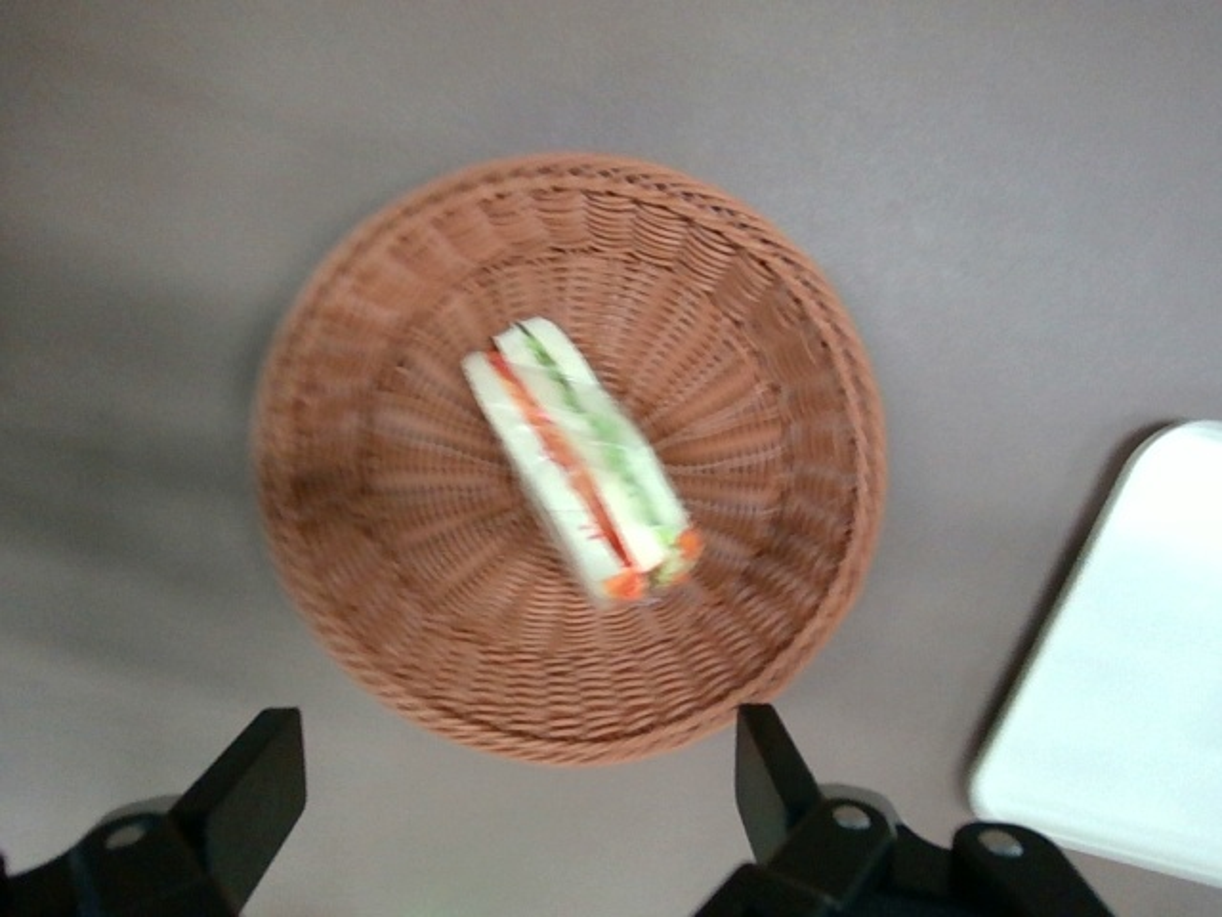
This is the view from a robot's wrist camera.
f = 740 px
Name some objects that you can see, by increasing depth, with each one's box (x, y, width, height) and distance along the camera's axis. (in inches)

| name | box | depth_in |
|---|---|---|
| sandwich | [462, 317, 239, 289] | 11.1 |
| brown wicker basket | [254, 155, 630, 609] | 15.4 |
| white rectangular tray | [970, 422, 252, 463] | 17.7 |

